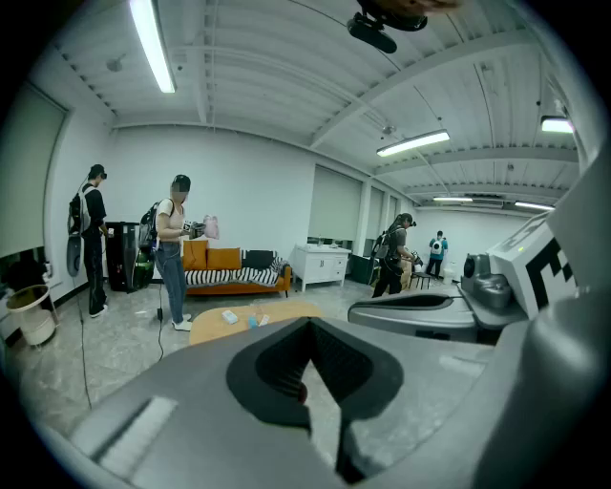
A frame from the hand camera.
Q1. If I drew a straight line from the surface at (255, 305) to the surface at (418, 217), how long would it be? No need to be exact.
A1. 626 centimetres

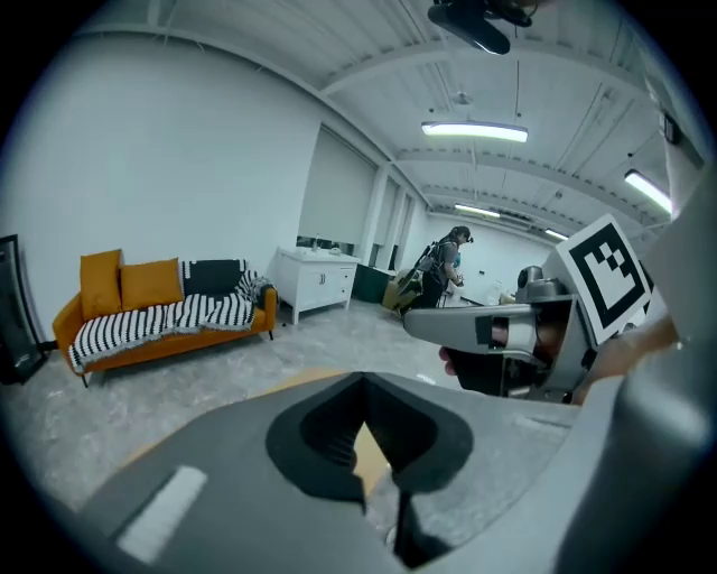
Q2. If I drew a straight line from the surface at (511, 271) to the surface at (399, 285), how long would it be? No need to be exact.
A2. 418 centimetres

